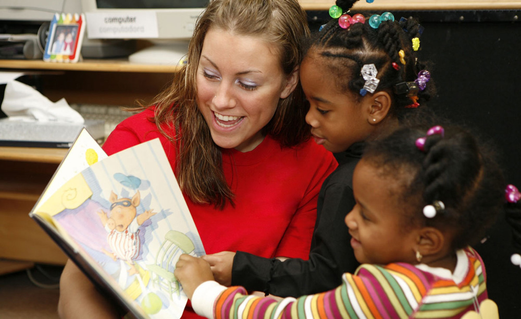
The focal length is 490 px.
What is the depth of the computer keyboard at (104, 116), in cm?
201.4
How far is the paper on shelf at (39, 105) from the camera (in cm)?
183.8
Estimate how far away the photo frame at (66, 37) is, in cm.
186.3
